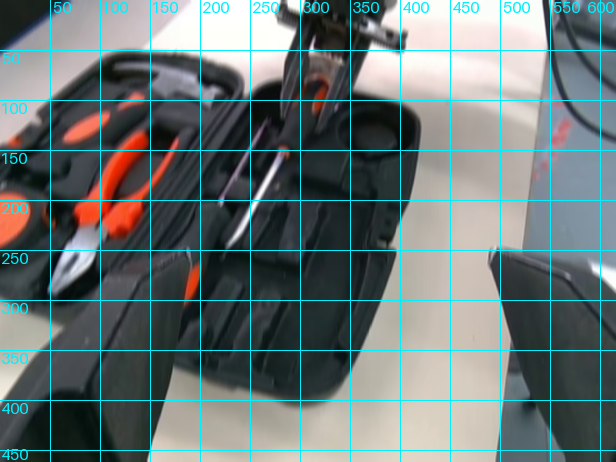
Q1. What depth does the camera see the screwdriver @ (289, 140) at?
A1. about 316 mm

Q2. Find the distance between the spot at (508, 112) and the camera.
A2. about 385 mm

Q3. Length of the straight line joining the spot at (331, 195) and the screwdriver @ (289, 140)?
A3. about 49 mm

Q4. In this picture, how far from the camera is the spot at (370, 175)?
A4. about 317 mm

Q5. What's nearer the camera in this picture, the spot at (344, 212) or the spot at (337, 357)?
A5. the spot at (337, 357)

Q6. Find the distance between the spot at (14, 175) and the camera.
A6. about 310 mm

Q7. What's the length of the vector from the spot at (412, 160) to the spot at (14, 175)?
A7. about 278 mm

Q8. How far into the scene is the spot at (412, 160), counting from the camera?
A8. about 309 mm

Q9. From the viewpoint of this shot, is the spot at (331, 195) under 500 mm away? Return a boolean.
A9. true

